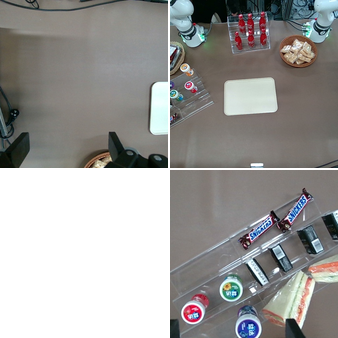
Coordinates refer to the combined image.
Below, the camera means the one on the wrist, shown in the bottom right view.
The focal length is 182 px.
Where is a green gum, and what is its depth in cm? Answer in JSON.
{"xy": [230, 289], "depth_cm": 43.8}
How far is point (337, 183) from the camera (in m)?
0.58
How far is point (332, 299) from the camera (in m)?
0.61
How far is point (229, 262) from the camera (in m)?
0.60
